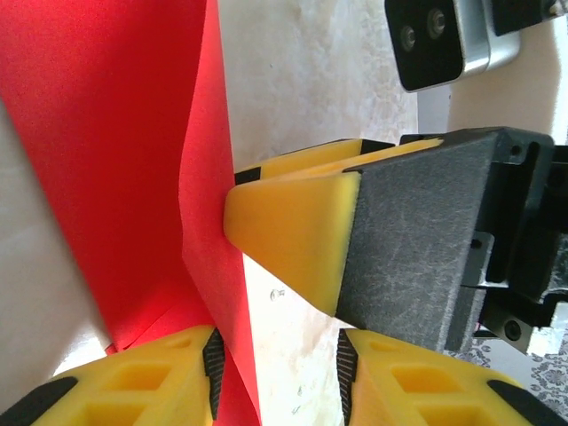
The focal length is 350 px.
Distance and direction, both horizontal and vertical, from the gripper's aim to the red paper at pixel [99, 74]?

The move is 50 mm to the left and 65 mm up.

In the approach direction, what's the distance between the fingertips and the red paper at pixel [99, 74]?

That'd be 32 mm.

